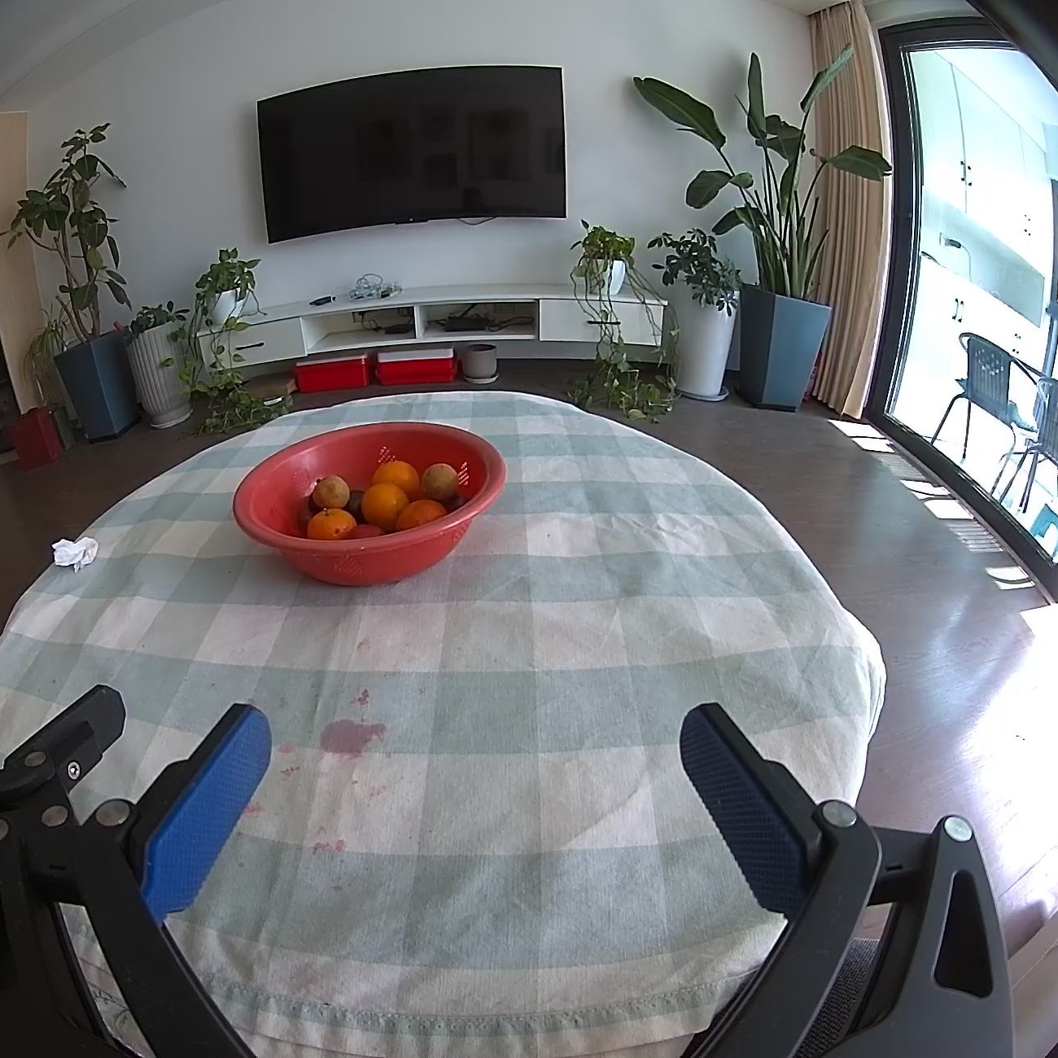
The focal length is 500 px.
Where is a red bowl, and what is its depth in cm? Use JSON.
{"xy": [367, 554], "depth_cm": 29.0}
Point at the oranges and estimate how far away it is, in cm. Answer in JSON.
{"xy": [385, 503], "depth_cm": 36.7}
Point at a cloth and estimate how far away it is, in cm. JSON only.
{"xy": [554, 636], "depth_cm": 29.3}
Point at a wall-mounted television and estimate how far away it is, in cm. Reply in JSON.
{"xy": [412, 151], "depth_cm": 158.6}
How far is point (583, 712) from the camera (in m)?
0.25
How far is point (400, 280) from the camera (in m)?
2.03
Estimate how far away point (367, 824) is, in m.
0.20
